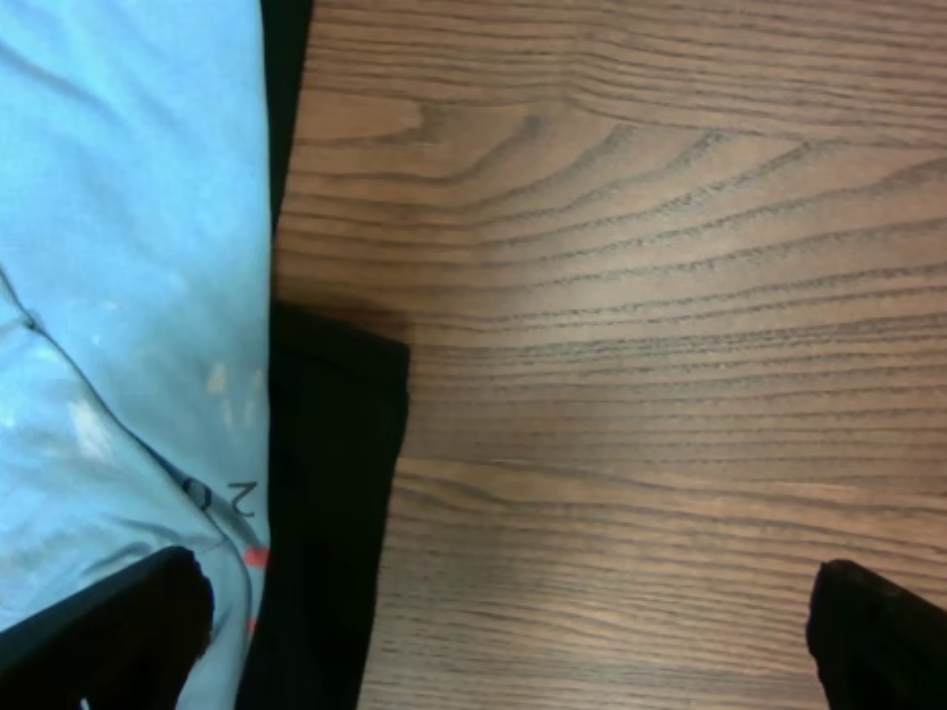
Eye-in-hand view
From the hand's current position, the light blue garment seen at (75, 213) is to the left.
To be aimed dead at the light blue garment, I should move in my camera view up.
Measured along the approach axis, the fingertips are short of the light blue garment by 13 cm.
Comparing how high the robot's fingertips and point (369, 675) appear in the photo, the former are higher.
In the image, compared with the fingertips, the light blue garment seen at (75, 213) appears higher.
